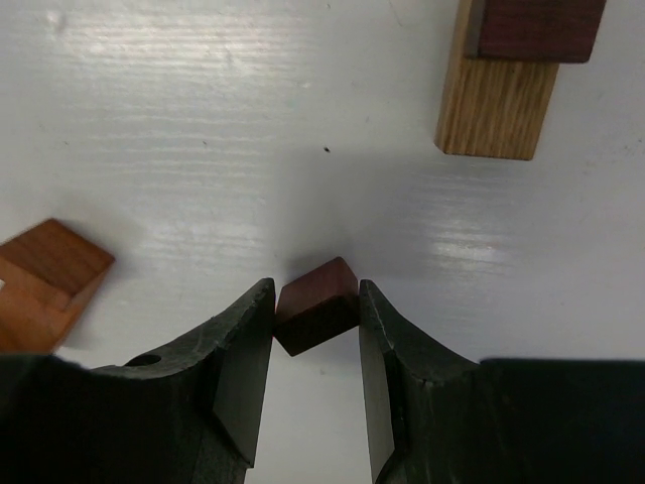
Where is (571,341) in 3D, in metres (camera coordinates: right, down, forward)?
(0.106, 0.045, 0.173)

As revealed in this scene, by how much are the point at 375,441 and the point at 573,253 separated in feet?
0.377

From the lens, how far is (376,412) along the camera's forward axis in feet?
0.291

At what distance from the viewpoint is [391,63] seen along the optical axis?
0.129 m

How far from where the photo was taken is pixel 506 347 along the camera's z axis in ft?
0.575

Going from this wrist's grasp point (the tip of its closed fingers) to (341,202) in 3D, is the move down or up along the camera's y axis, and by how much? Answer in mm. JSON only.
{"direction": "up", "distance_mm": 33}

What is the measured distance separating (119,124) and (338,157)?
79 mm

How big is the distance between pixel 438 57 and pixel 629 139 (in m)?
0.074

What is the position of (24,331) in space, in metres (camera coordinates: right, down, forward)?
(-0.125, 0.038, 0.159)

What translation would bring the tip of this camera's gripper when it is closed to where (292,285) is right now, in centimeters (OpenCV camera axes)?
(-1.0, 0.0, 1.1)

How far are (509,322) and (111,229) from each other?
6.68 inches

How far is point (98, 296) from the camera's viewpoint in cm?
16.9

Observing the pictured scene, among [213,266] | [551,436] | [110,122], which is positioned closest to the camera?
[551,436]

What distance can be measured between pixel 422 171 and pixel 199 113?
0.082m

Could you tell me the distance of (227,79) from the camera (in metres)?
0.132

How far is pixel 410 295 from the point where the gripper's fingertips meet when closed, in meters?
0.043

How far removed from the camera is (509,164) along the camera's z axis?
0.142m

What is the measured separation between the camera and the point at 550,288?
162 millimetres

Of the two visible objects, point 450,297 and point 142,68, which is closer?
point 142,68

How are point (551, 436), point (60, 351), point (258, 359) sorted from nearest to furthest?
point (551, 436) < point (258, 359) < point (60, 351)

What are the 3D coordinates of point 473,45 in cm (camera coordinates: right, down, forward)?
(3.8, -5.2, 10.5)

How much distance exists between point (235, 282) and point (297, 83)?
0.083 m

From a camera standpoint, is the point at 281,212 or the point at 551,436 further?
the point at 281,212

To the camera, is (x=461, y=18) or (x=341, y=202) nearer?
(x=461, y=18)

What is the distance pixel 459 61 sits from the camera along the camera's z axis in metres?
0.117

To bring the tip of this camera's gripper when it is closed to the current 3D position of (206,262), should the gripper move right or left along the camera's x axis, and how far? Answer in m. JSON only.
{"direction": "left", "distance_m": 0.045}

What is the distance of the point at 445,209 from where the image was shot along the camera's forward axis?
15.0 cm
